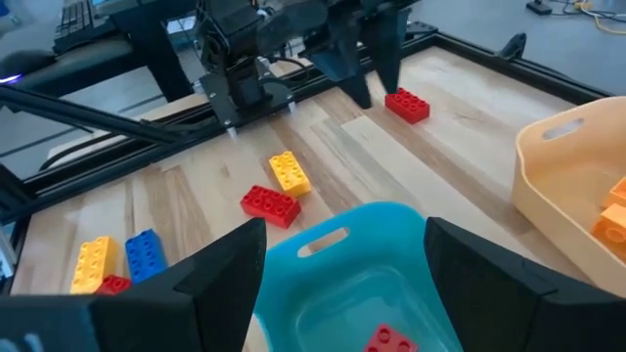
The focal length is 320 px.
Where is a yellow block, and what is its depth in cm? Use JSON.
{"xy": [96, 263], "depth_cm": 33.7}
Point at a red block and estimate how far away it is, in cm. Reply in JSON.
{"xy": [268, 204], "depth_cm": 35.9}
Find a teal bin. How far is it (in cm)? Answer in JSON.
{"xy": [353, 287], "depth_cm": 28.7}
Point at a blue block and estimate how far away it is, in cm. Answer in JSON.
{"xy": [144, 247], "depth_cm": 34.3}
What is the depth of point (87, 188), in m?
0.462
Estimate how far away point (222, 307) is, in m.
0.070
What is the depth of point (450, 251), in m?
0.088
